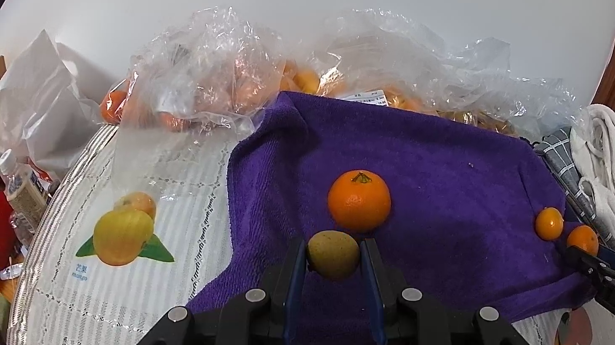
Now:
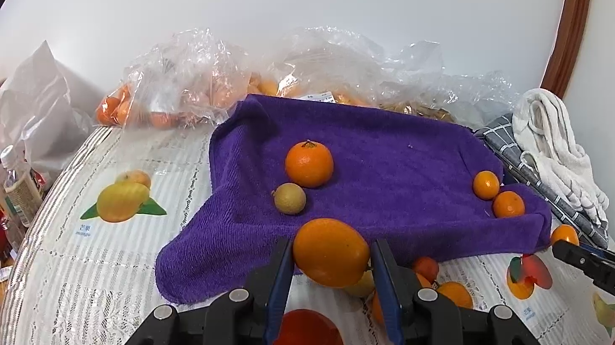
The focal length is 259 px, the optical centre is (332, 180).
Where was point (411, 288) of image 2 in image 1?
on the gripper
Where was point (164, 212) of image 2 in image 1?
[171, 258]
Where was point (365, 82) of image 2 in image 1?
[423, 81]
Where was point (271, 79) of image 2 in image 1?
[311, 71]
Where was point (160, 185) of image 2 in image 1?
[167, 216]
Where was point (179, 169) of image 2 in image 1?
[191, 193]
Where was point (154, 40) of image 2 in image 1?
[169, 21]
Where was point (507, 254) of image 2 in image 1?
[559, 310]
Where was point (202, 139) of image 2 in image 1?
[221, 149]
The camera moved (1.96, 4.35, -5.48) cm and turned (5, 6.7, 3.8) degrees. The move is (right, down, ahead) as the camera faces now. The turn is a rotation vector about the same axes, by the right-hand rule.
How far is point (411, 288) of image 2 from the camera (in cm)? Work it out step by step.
In image 1: it moves with the camera, so can't triangulate
Depth by eye ≈ 8.0 cm
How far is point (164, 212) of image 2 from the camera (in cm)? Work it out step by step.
In image 1: (171, 258)
Lens distortion: too large to triangulate
Depth by eye ≈ 17.5 cm
